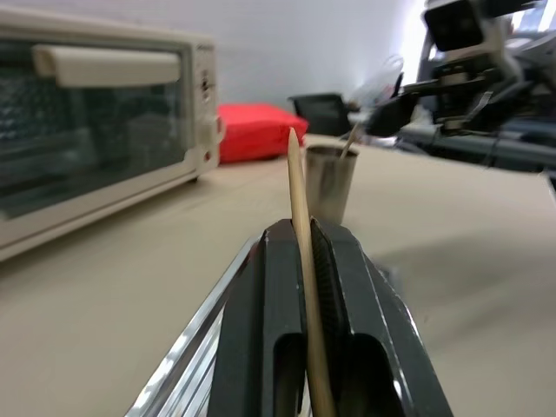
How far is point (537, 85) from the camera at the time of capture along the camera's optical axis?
26.3 centimetres

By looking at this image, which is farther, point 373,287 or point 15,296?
point 15,296

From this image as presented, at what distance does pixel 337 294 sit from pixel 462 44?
11.18 inches

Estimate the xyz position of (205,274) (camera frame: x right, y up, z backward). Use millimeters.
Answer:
(-61, -54, -292)

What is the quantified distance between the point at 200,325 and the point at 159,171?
0.756 ft

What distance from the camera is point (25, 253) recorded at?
0.30 meters

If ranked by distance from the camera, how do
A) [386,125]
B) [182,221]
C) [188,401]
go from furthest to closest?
[182,221]
[386,125]
[188,401]

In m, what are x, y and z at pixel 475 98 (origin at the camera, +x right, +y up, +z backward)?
(0.160, 0.091, -0.273)

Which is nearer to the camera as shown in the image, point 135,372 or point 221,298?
point 135,372

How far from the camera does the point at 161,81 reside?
1.037 ft

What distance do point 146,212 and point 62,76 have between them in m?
0.19

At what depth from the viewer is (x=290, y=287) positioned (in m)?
0.06

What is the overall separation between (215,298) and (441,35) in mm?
271

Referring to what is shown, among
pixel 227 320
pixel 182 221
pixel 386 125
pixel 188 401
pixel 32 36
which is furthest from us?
pixel 182 221

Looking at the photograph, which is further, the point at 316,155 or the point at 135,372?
the point at 316,155

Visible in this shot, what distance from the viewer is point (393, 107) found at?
307 millimetres

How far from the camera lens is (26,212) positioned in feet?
0.89

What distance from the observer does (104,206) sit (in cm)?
34.1

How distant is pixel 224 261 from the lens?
318mm

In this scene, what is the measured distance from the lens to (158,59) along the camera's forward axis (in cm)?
30.6

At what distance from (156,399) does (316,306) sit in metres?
0.15

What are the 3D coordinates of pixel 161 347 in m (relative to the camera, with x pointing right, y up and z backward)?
(-0.072, -0.084, -0.212)
